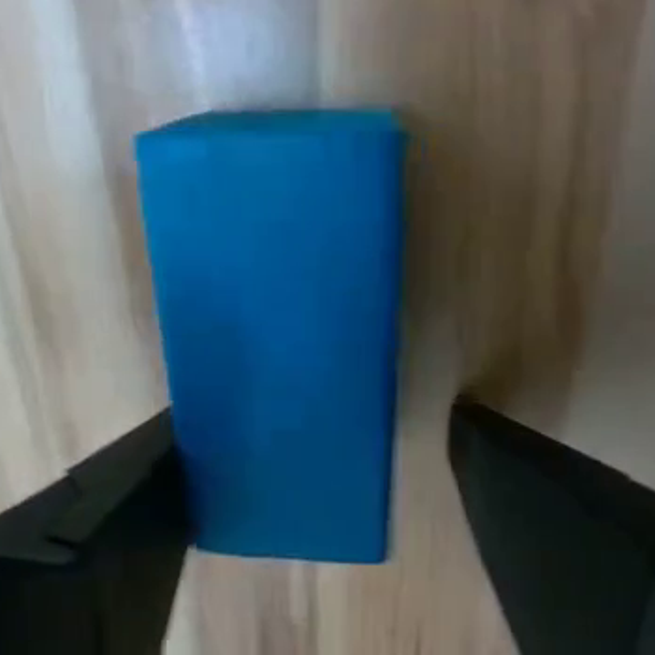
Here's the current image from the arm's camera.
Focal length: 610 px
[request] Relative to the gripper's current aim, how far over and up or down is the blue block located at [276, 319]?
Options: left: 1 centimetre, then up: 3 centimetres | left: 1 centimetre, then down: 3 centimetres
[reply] left: 1 centimetre, then up: 3 centimetres
